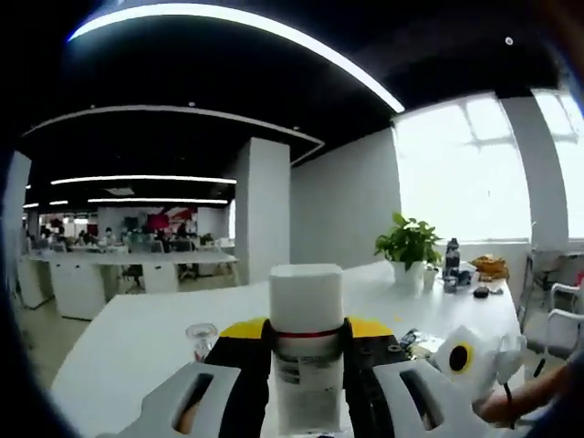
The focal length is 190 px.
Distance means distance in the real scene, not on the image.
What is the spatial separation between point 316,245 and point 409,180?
202.8 centimetres

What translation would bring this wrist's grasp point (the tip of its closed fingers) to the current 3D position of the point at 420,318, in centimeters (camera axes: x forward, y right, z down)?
(36.6, 38.4, 23.3)

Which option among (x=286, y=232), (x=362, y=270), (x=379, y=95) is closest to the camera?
(x=362, y=270)

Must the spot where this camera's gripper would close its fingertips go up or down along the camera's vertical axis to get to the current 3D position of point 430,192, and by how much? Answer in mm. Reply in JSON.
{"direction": "up", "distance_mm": 522}

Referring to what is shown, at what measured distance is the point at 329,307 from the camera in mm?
92

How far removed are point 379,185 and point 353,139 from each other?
969mm

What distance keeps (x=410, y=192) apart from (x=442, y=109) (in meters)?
1.295

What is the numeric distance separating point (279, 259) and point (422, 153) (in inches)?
108.23

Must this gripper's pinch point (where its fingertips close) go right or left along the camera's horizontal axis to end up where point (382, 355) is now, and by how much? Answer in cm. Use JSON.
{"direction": "right", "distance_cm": 3.6}

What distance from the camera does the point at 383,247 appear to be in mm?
981

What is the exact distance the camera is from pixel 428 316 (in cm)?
49.3

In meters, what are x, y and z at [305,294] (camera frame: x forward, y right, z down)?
(0.091, 0.002, 0.031)

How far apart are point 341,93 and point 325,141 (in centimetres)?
130.1

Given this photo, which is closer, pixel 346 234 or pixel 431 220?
pixel 431 220

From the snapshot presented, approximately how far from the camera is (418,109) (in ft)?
6.246

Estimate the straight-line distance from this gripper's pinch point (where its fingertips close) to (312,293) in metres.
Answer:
0.040

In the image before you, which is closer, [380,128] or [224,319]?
[224,319]

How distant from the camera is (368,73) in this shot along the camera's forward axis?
1358 millimetres

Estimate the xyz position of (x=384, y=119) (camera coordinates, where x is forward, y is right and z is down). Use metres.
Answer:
(2.362, 1.248, -1.674)

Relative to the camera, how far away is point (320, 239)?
349.4 cm

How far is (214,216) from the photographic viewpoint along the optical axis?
4.810 metres

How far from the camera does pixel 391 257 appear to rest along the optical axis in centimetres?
94.0

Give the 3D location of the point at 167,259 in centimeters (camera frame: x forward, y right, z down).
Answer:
(210.2, -177.2, 38.1)

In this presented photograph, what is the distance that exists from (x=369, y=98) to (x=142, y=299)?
9.947ft

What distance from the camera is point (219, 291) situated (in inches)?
34.27

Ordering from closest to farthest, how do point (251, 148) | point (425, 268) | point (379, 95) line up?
point (425, 268) < point (379, 95) < point (251, 148)

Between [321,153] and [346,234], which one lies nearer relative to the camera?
[346,234]
